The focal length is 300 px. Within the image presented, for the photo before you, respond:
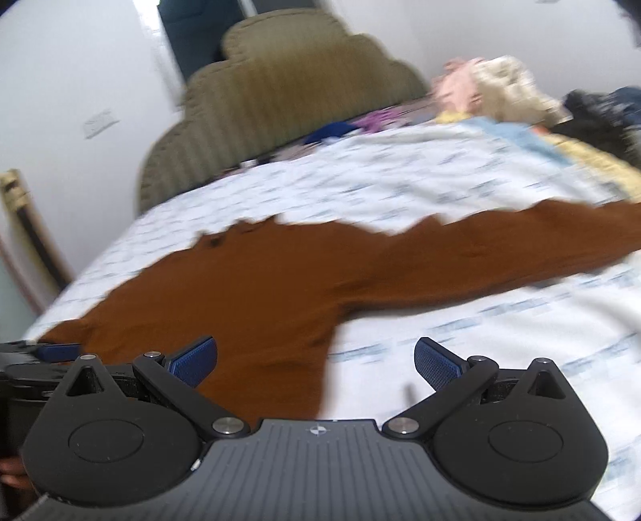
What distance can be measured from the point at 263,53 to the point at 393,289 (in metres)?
1.494

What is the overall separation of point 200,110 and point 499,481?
1454 mm

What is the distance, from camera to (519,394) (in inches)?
2.35

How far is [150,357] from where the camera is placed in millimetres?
85

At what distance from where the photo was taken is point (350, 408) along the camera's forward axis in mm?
148

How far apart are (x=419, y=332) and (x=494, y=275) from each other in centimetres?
6.8

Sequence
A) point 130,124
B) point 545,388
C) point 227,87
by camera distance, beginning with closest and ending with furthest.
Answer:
point 545,388, point 130,124, point 227,87

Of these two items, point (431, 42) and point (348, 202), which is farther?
point (431, 42)

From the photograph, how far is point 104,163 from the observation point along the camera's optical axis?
3.337 feet

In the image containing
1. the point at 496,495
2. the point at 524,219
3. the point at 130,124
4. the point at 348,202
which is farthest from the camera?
the point at 130,124

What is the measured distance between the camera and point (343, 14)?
52.69 inches

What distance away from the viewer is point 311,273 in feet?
0.803

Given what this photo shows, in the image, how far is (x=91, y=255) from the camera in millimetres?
1100

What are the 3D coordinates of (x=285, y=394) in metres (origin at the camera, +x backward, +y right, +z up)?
(-0.154, -0.017, -0.070)

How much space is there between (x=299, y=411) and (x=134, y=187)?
1356mm

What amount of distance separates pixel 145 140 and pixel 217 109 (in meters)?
0.363

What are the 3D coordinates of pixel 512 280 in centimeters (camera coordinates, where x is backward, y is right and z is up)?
(-17.0, 13.2, -0.9)

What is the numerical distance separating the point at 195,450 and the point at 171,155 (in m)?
1.375

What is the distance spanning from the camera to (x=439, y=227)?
0.237 m

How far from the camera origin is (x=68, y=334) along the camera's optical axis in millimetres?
284

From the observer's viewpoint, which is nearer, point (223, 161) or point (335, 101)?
point (223, 161)

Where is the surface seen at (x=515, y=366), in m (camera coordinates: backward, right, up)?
(-0.127, 0.106, -0.053)

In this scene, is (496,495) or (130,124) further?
(130,124)
